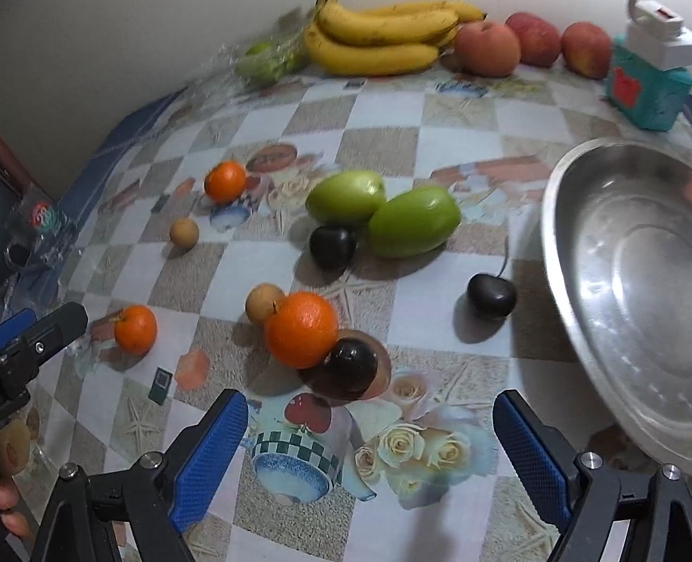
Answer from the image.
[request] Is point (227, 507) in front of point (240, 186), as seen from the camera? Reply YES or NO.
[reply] YES
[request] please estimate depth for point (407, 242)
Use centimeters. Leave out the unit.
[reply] 17.6
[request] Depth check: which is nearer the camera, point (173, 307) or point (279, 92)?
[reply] point (173, 307)
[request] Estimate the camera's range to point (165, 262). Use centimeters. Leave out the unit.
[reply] 25.6
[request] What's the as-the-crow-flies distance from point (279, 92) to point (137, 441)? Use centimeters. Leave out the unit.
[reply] 39.5
